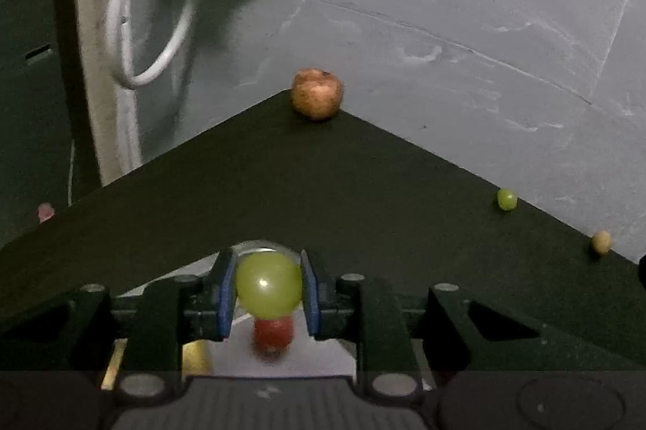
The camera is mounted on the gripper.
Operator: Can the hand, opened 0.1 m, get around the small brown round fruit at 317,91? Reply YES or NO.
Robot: YES.
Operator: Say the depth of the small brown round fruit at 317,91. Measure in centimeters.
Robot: 50.3 cm.
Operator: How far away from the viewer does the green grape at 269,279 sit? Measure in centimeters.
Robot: 14.2 cm.
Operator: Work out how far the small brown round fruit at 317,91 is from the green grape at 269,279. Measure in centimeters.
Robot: 38.3 cm.
